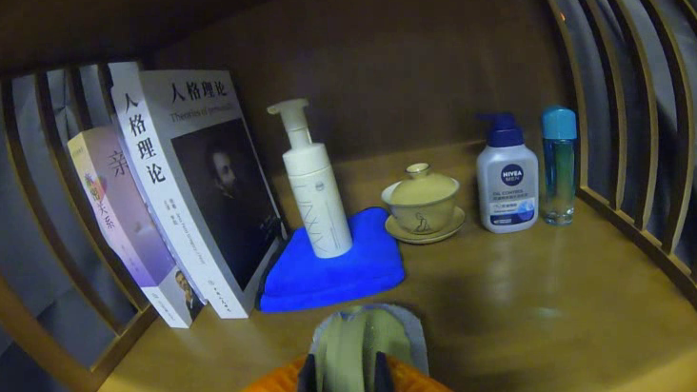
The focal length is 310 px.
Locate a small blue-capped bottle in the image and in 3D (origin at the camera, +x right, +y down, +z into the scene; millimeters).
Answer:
[558,164], at (205, -44, 257)

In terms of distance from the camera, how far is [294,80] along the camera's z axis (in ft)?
1.152

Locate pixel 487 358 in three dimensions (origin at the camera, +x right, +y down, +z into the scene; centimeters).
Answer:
(9.0, 11.6, 15.9)

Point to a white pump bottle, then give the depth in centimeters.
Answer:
[316,185], 28.8 centimeters

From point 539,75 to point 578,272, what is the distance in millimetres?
261

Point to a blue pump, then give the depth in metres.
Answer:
(507, 177), 0.270 metres

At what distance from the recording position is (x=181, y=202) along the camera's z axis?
22.3 cm

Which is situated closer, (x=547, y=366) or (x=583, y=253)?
(x=547, y=366)

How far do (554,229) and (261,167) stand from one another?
0.350 metres

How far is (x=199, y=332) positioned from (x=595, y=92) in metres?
0.506

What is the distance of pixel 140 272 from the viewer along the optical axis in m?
0.234

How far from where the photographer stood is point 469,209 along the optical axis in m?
0.358

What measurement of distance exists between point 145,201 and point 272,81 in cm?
21.8

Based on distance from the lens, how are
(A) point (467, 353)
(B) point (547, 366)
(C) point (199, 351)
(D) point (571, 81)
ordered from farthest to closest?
(D) point (571, 81)
(C) point (199, 351)
(A) point (467, 353)
(B) point (547, 366)

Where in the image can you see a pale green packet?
[357, 335]

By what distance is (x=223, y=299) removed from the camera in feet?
0.837

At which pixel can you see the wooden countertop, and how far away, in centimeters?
(552, 308), 18.0 centimeters

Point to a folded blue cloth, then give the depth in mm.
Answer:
[324, 275], 263 mm

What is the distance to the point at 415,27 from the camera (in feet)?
1.005

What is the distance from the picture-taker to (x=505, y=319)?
7.39 inches

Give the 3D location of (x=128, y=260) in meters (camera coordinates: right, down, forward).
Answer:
(-0.204, 0.060, 0.230)

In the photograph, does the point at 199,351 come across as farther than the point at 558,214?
No

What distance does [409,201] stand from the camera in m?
0.292
